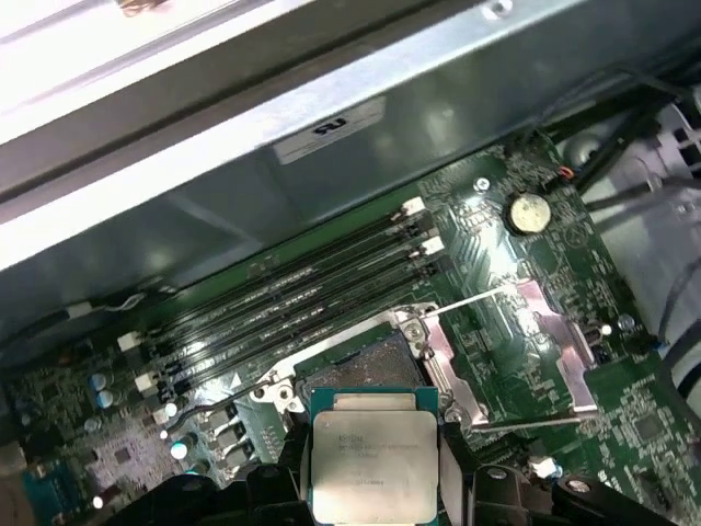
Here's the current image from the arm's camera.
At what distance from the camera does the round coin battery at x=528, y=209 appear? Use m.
0.216 m
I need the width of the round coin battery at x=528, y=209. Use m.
0.022 m
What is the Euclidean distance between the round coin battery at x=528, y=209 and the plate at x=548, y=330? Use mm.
69 mm
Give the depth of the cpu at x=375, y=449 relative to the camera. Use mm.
148 mm
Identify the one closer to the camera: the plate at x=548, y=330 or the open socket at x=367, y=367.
the plate
